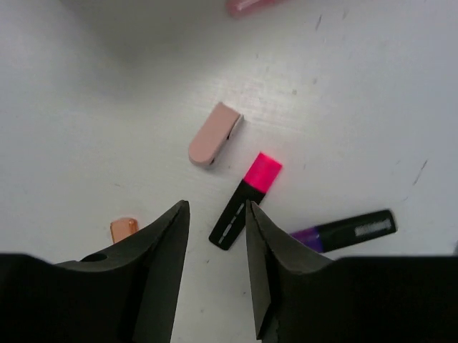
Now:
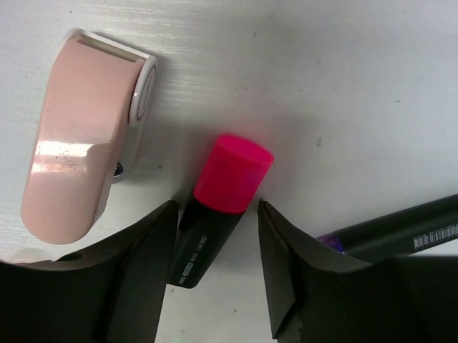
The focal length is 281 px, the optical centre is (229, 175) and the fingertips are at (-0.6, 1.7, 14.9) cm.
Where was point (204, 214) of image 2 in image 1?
[246, 188]
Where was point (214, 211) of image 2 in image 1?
[251, 186]
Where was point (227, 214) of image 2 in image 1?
[257, 190]
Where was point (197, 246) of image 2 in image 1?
[237, 210]
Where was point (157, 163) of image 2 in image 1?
[228, 165]
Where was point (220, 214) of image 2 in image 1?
[254, 189]
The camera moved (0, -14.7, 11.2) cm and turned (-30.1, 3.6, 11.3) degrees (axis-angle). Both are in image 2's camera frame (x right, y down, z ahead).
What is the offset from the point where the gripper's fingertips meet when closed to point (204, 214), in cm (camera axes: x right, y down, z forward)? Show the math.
Same point in image 1: (246, 188)
Lens distortion: small
Without the rotation = (246, 188) rotated by (30.1, -3.6, -11.3) degrees = (215, 28)
Parallax in y = 28 − 214 = -186 px
Pixels from centre = 28 − 175 = -147 px
Depth = (focal length × move down − pixels from centre × move ahead) / parallax = (281 × (-14.7) − (-147) × 11.2) / (-186) = (-4130.7 − (-1646.4)) / (-186) = -2484.3 / (-186) = 13.4 cm
Right of the camera = (x − centre x) × depth / focal length = (204 − 229) × 13.4 / 281 = -1.2 cm
Down from the camera = (y − centre y) × depth / focal length = (214 − 175) × 13.4 / 281 = 1.9 cm
Offset = (right, down, depth) − fingertips = (-1.2, 1.9, 13.4) − (-0.6, 1.7, 14.9) = (-0.6, 0.2, -1.5) cm
If I closed now, would that point be between the fingertips? maybe
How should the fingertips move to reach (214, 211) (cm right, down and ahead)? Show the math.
Same point in image 1: (251, 186)
Lens distortion: small
Without the rotation = (251, 186) rotated by (30.1, -3.6, -11.3) degrees = (221, 24)
Parallax in y = 24 − 211 = -187 px
Pixels from centre = 24 − 175 = -151 px
Depth = (focal length × move down − pixels from centre × move ahead) / parallax = (281 × (-14.7) − (-151) × 11.2) / (-187) = (-4130.7 − (-1691.2)) / (-187) = -2439.5 / (-187) = 13.0 cm
Right of the camera = (x − centre x) × depth / focal length = (214 − 229) × 13.0 / 281 = -0.7 cm
Down from the camera = (y − centre y) × depth / focal length = (211 − 175) × 13.0 / 281 = 1.7 cm
Offset = (right, down, depth) − fingertips = (-0.7, 1.7, 13.0) − (-0.6, 1.7, 14.9) = (-0.1, 0.0, -1.9) cm
If I closed now, would that point be between the fingertips? maybe
